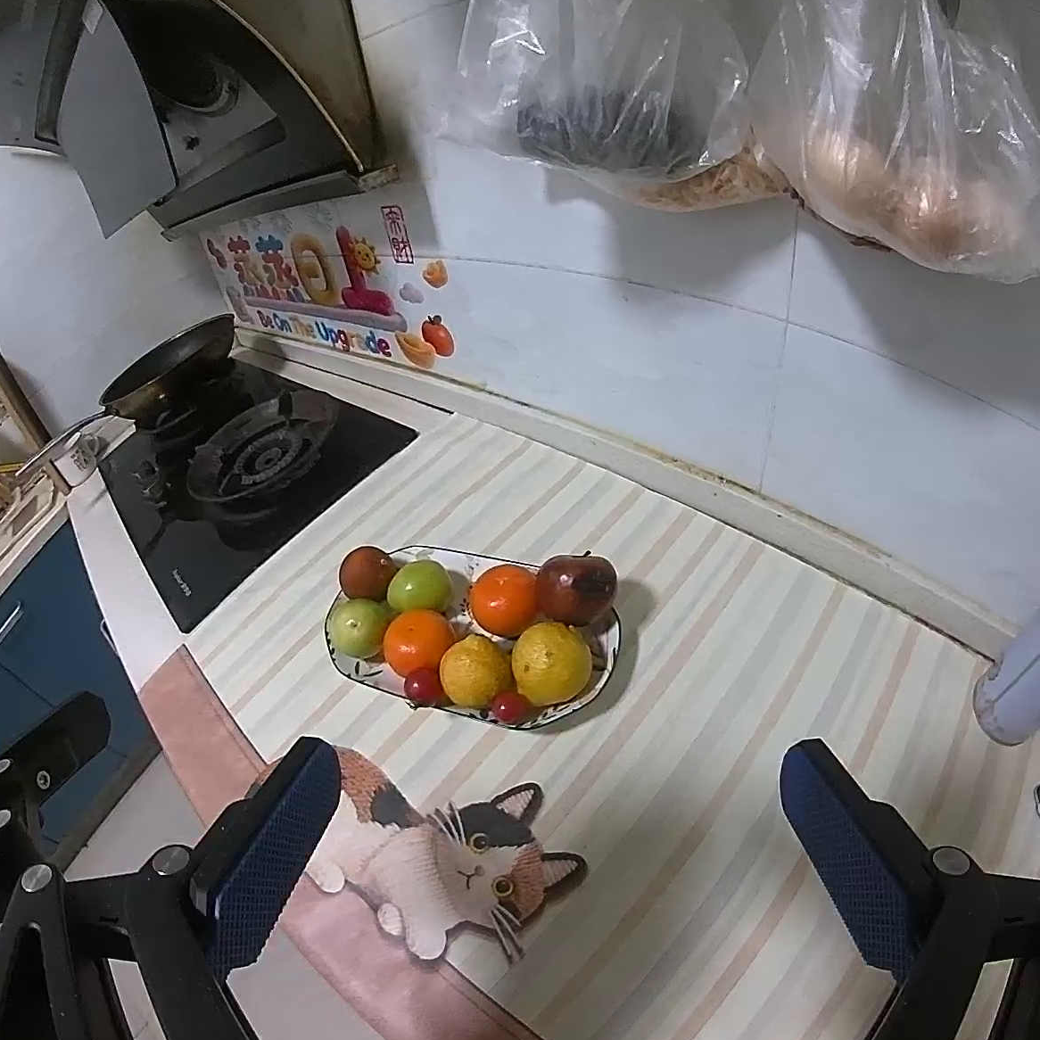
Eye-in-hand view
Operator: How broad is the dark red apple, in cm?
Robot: Looks like 6.5 centimetres.
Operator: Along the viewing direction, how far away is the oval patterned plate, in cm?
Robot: I'd estimate 45.9 centimetres.
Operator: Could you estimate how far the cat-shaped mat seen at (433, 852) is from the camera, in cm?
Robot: Around 38.6 centimetres.
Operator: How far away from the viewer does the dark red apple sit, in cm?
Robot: It's roughly 42.6 centimetres from the lens.
